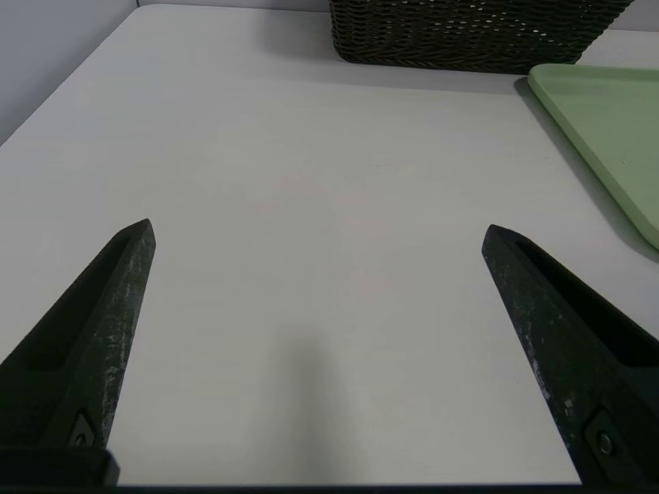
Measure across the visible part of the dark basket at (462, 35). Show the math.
True size ≈ 23.8 cm
Opposite edges: (333, 37), (596, 37)
Size in the image = 596 - 333 = 263 px
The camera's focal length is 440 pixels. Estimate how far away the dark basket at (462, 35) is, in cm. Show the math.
Distance from the camera = focal length × true size / size in the image = 440 × 23.8 / 263 = 39.8 cm
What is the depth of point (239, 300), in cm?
22.2
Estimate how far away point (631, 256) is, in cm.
25.4
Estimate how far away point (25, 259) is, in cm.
23.8
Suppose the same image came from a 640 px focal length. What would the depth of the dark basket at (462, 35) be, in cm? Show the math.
Distance from the camera = focal length × true size / size in the image = 640 × 23.8 / 263 = 57.9 cm
